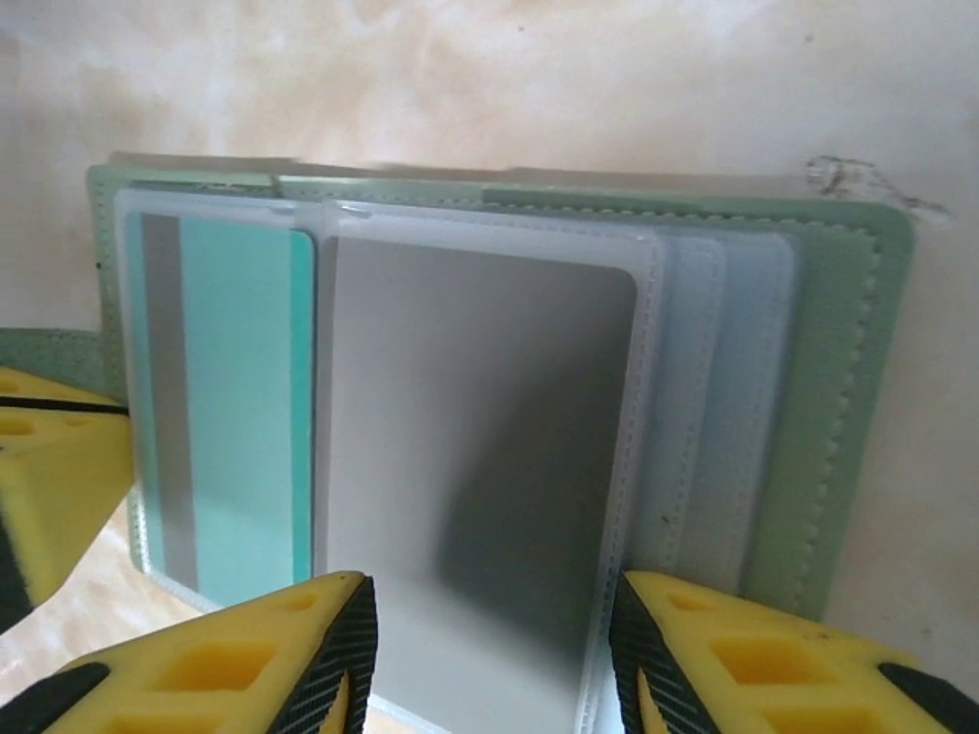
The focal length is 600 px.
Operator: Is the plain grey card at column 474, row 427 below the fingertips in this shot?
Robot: no
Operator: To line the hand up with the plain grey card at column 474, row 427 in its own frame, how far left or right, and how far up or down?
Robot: left by 0.1 inches / up by 0.8 inches
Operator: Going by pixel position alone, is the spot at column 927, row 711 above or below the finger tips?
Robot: below
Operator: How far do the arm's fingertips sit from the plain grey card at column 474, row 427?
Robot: 1.1 inches
